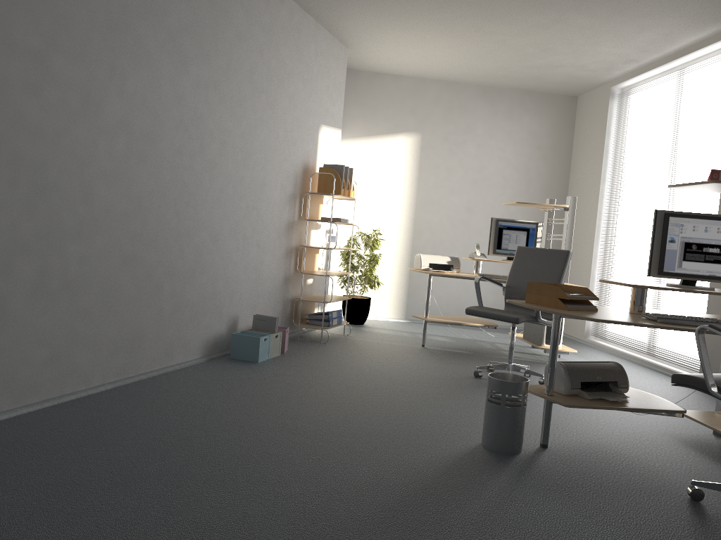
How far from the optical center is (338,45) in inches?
252

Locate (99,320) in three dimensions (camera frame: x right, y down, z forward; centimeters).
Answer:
(-150, 29, 358)

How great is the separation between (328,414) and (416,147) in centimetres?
479

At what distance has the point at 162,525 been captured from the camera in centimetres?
210

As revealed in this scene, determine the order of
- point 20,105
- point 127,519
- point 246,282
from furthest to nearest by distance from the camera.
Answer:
point 246,282 → point 20,105 → point 127,519

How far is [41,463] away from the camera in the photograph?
2527mm

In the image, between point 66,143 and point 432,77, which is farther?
point 432,77

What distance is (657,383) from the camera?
522cm

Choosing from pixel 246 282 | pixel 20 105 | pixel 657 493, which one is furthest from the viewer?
pixel 246 282

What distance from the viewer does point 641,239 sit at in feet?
20.8

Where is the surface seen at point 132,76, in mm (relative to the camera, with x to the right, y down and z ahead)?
(-1326, -1126, 3636)

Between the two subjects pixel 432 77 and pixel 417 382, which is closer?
pixel 417 382

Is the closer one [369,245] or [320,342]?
[320,342]

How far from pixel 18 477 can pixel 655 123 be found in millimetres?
6399

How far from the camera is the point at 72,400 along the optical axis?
3.39m

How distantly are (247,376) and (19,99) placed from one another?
7.18ft

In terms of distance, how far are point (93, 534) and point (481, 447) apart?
6.20ft

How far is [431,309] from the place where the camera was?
7.79 metres

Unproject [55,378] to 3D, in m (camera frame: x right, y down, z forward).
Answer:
(-1.62, 0.58, 3.32)

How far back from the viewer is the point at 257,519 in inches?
86.5

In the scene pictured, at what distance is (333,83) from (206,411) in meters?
4.05

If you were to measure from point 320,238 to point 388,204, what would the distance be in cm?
149

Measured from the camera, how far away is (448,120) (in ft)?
25.1
